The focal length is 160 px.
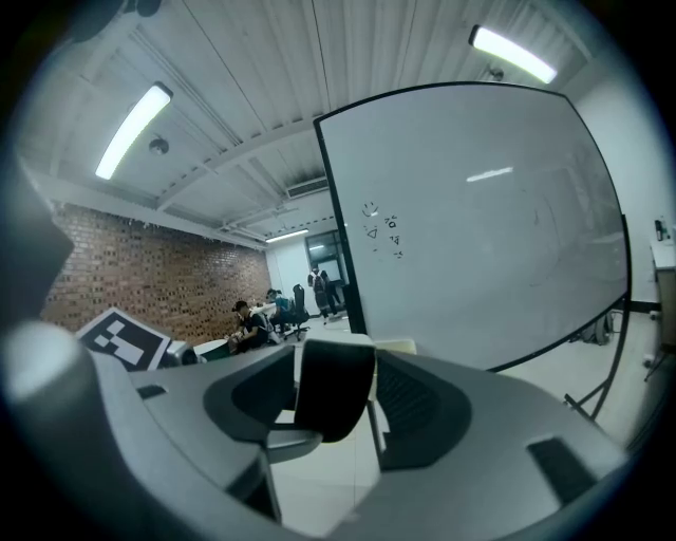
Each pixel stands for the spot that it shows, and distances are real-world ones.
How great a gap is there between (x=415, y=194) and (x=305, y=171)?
2.50 m

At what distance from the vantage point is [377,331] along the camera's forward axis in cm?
39.2

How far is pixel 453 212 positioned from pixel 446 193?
51 mm

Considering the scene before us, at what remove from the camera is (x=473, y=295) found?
311mm

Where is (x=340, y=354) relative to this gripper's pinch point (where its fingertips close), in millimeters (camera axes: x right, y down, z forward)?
(9, 1, -14)

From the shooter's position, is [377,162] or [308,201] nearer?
[377,162]

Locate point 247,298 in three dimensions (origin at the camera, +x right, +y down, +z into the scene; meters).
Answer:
(-2.112, 0.725, 3.446)

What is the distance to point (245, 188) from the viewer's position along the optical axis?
224.5 centimetres

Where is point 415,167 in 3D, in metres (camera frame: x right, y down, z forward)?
(0.202, -0.259, 0.347)

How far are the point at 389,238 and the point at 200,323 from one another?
3142 millimetres

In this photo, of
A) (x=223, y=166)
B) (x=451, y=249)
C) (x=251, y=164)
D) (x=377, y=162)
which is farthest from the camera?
(x=251, y=164)

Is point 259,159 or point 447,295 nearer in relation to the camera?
point 447,295

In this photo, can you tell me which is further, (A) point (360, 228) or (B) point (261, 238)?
(B) point (261, 238)

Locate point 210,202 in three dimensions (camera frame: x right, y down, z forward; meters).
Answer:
(-2.135, -1.107, 2.167)

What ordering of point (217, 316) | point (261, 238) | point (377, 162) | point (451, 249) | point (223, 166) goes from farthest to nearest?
point (261, 238), point (217, 316), point (223, 166), point (377, 162), point (451, 249)

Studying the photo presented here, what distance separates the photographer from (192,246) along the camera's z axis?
7.453ft

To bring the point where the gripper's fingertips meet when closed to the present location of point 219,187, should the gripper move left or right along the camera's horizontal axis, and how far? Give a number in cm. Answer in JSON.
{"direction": "left", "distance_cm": 178.8}

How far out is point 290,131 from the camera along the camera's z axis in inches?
54.91

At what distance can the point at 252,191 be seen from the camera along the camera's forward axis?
2.41m

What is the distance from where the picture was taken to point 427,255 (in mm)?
349

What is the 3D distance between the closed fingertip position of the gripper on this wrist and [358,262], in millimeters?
313

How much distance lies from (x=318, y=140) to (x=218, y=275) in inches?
131.47

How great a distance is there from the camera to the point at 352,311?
16.02 inches

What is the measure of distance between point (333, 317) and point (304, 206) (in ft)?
8.17

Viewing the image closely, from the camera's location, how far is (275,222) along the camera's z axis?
344.9cm

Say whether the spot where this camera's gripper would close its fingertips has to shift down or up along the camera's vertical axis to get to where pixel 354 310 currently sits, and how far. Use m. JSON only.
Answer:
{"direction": "down", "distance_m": 0.057}

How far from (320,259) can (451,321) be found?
3458 millimetres
